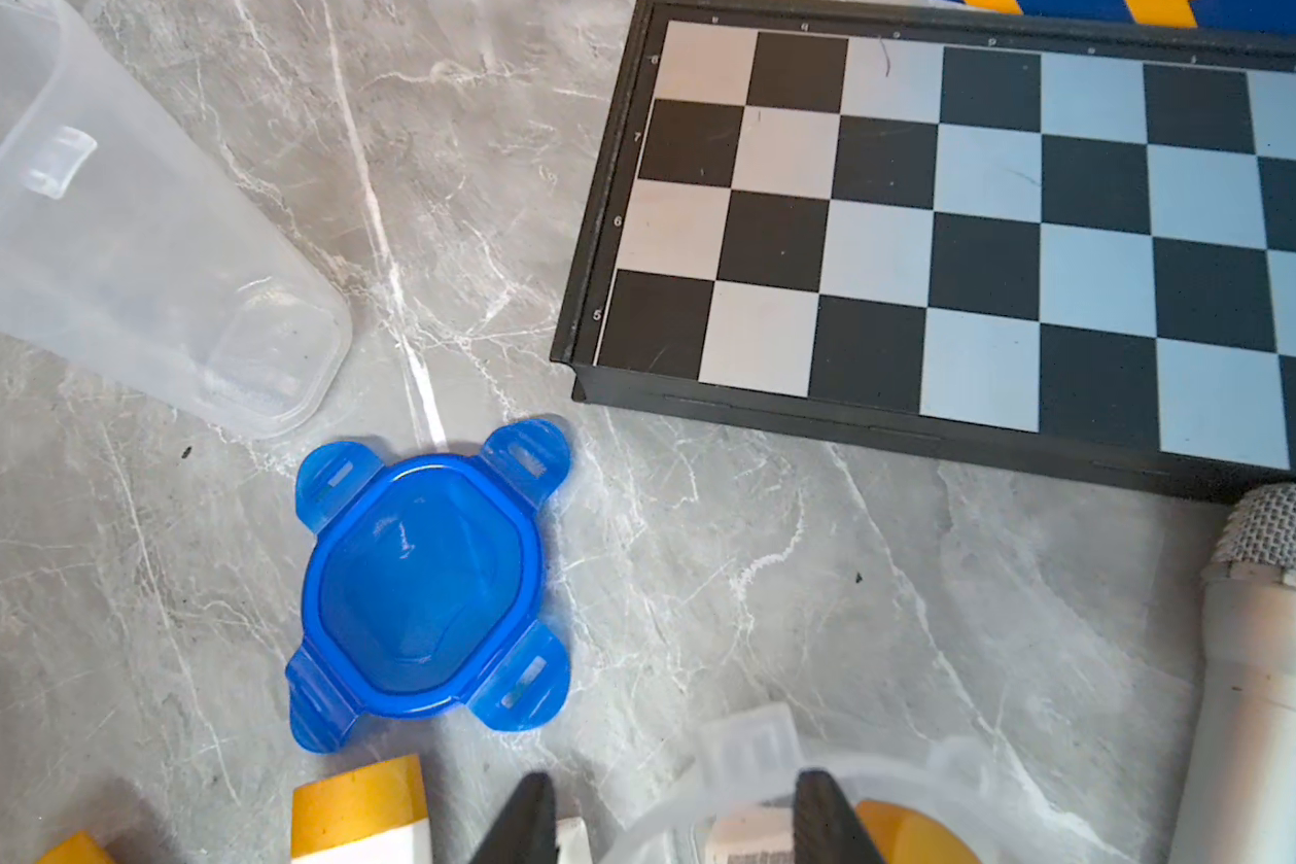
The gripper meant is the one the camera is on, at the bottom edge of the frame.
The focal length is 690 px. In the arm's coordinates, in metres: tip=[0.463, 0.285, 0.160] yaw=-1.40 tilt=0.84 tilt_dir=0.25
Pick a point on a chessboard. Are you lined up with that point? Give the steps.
Chessboard: at (1098, 240)
Going straight down, the gripper lands at: (713, 748)
Offset right in the picture ≈ 0.131 m
Offset up in the picture ≈ 0.150 m
Picture right, in the arm's axes = (cos(yaw), sin(yaw)) = (cos(-1.40), sin(-1.40)) = (0.170, -0.985)
Picture up, in the arm's axes = (-sin(yaw), cos(yaw)) = (0.985, 0.170)
Move = offset right × picture right + offset up × picture up = 0.131 × (0.170, -0.985) + 0.150 × (0.985, 0.170) = (0.170, -0.104) m
Target = tip + move = (0.463, 0.285) + (0.170, -0.104) = (0.633, 0.181) m
Distance to move = √(0.170² + (-0.104)²) = 0.199 m
Lined up (within 0.02 m)? 0.199 ≥ 0.02, so no
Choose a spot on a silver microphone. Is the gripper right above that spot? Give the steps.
Silver microphone: at (1281, 722)
Going straight down, the gripper lands at: (713, 748)
Offset right in the picture ≈ 0.155 m
Offset up in the picture ≈ 0.010 m
Picture right, in the arm's axes = (cos(yaw), sin(yaw)) = (cos(-1.40), sin(-1.40)) = (0.170, -0.985)
Picture up, in the arm's axes = (-sin(yaw), cos(yaw)) = (0.985, 0.170)
Move = offset right × picture right + offset up × picture up = 0.155 × (0.170, -0.985) + 0.010 × (0.985, 0.170) = (0.036, -0.151) m
Target = tip + move = (0.463, 0.285) + (0.036, -0.151) = (0.499, 0.134) m
Distance to move = √(0.036² + (-0.151)²) = 0.155 m
Lined up (within 0.02 m)? 0.155 ≥ 0.02, so no
